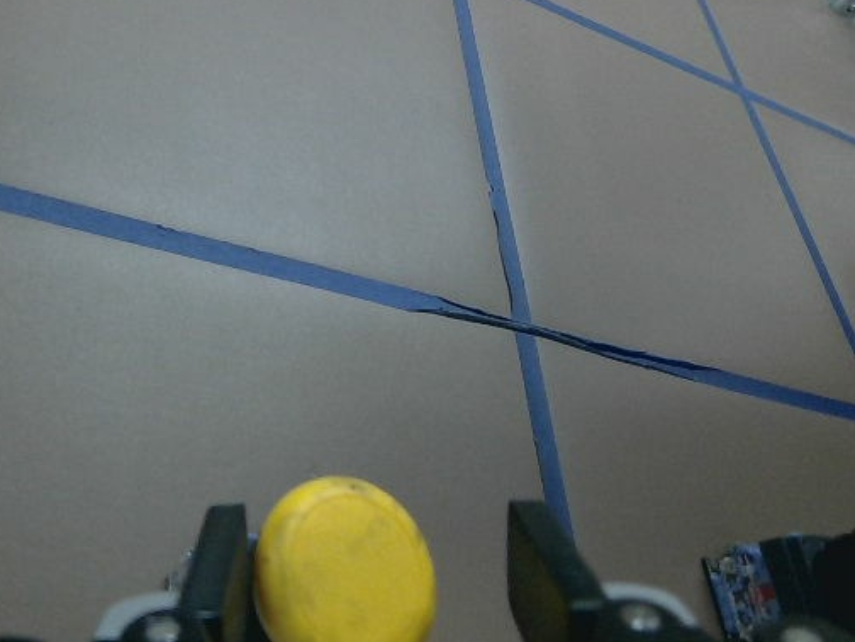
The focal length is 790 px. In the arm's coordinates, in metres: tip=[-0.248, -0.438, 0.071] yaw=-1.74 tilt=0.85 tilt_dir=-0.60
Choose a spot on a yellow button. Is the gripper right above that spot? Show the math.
Yellow button: pixel (345, 571)
Where the gripper would land: (375, 545)
Error right in the picture ≈ -0.012 m
Error up in the picture ≈ -0.008 m
Picture right, in the arm's axes = (cos(yaw), sin(yaw)) = (cos(-1.74), sin(-1.74)) = (-0.168, -0.986)
Picture up, in the arm's axes = (-sin(yaw), cos(yaw)) = (0.986, -0.168)
Move = error right × picture right + error up × picture up = -0.012 × (-0.168, -0.986) + (-0.008) × (0.986, -0.168) = (-0.006, 0.013) m
New position = tip + move = (-0.248, -0.438) + (-0.006, 0.013) = (-0.254, -0.425) m
Distance to move = √((-0.006)² + 0.013²) = 0.014 m
Lined up (within 0.02 m)? 0.014 < 0.02, so yes
